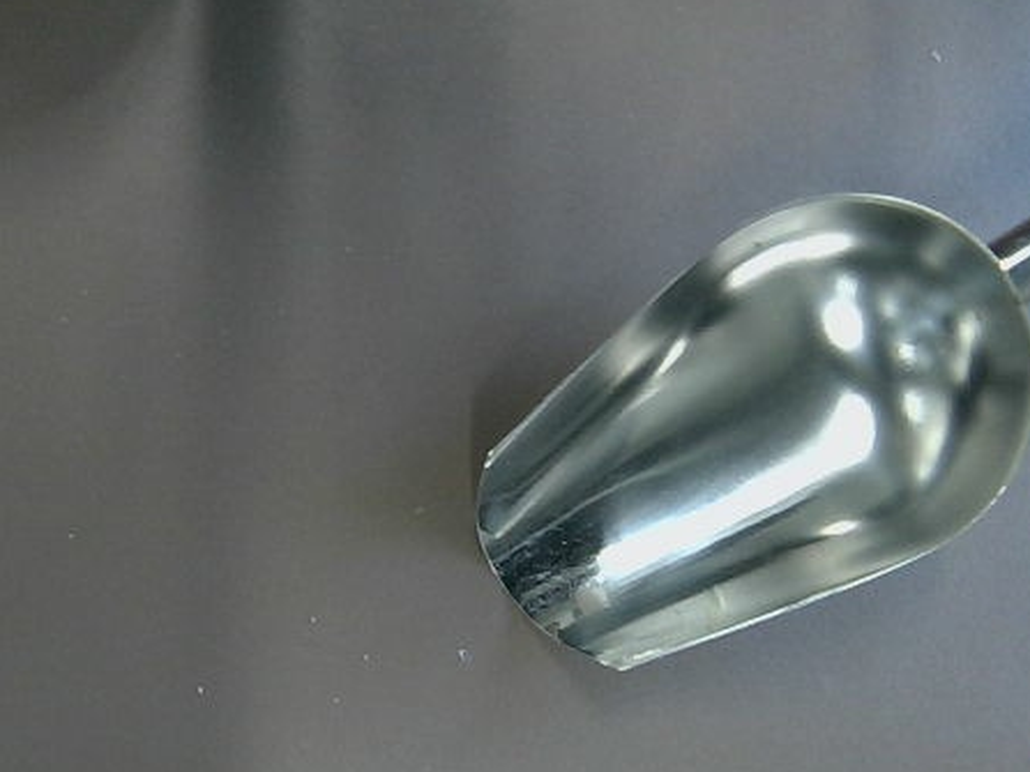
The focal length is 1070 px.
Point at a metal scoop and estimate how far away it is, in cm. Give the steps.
Pixel: (812, 411)
Edge pixels: (758, 222), (896, 566)
Size in the image = √((896 − 758)² + (566 − 222)²) = 371 px
Physical size ≈ 9.7 cm
Depth = focal length × physical size ÷ size in the image = 1070 × 9.7 ÷ 371 = 28.0 cm
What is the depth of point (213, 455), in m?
0.304
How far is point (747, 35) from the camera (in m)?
0.313
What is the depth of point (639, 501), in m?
0.290
